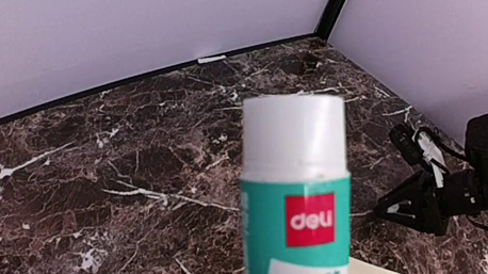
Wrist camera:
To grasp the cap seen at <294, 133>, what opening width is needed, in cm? 2.0
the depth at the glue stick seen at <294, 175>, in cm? 6.6
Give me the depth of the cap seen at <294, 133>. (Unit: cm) 6.7
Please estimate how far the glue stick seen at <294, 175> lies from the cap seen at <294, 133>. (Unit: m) 0.008
